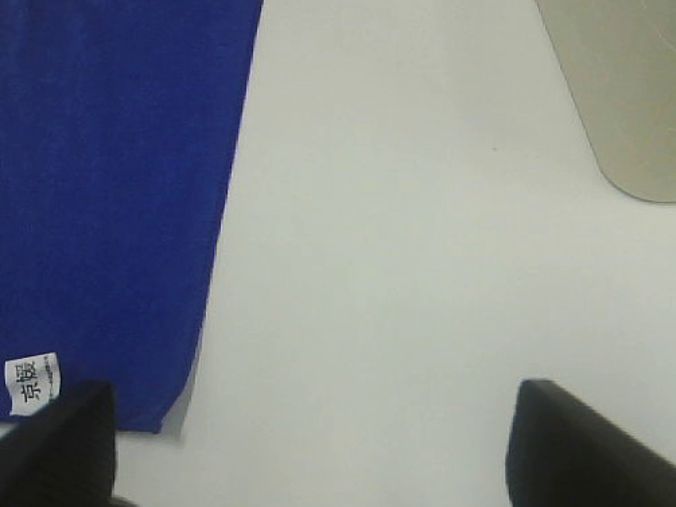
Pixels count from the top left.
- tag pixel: (31, 385)
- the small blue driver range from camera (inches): No small blue driver in view
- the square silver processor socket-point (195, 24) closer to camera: Not found
